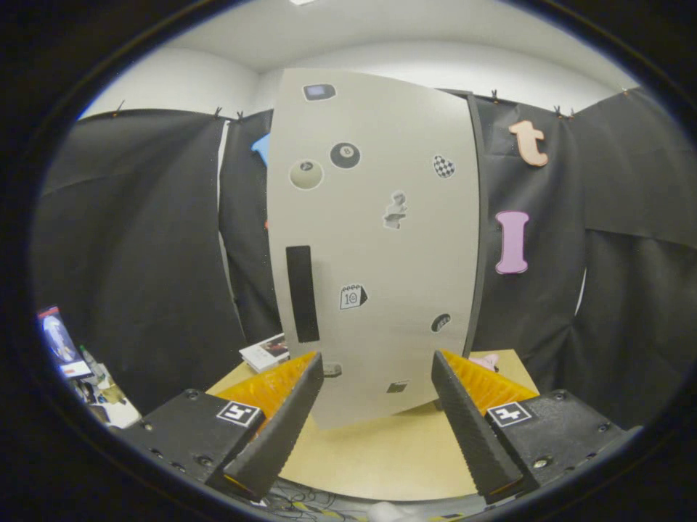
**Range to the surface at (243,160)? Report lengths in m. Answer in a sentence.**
Looking through the camera, the surface at (243,160) is about 1.10 m away.

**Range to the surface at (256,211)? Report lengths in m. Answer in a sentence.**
Looking through the camera, the surface at (256,211) is about 1.12 m away.

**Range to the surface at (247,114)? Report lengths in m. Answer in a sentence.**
Looking through the camera, the surface at (247,114) is about 1.11 m away.

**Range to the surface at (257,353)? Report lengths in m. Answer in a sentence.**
Looking through the camera, the surface at (257,353) is about 0.75 m away.

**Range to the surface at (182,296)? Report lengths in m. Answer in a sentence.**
Looking through the camera, the surface at (182,296) is about 0.94 m away.

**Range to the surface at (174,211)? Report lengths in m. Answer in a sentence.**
Looking through the camera, the surface at (174,211) is about 0.90 m away.

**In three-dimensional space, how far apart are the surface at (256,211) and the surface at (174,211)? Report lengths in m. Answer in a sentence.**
A straight line from the surface at (256,211) to the surface at (174,211) would be 0.44 m long.

